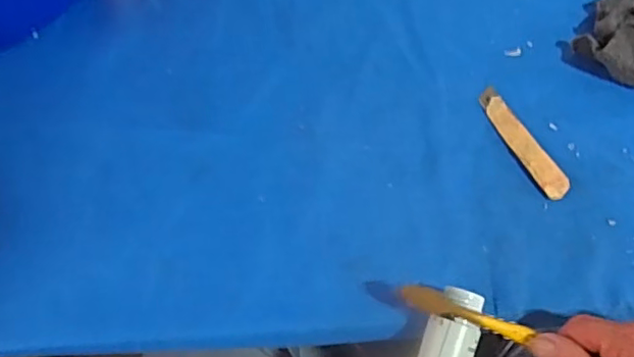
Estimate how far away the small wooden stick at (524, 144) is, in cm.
47.5
